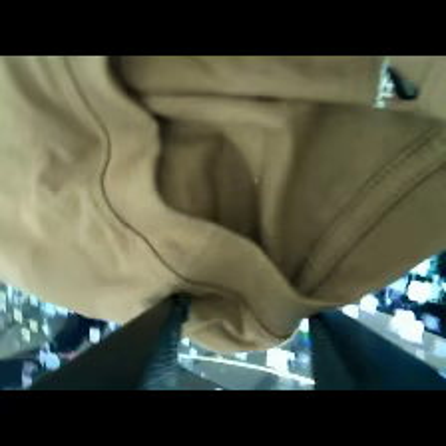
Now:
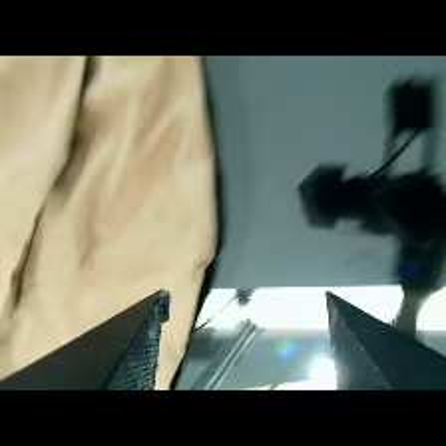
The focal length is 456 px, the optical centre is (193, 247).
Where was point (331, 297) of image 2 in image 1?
on the gripper
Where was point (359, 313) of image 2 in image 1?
on the gripper
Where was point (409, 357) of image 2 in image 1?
on the gripper
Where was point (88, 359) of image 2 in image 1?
on the gripper
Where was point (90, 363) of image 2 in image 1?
on the gripper
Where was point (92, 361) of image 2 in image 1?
on the gripper
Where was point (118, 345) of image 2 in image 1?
on the gripper
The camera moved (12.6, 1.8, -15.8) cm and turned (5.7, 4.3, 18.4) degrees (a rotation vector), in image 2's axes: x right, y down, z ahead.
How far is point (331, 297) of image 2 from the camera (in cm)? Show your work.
In image 1: it moves with the camera, so can't triangulate
Depth by eye ≈ 15.7 cm
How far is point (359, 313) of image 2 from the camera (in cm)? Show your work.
In image 1: it moves with the camera, so can't triangulate
Depth by eye ≈ 14.2 cm
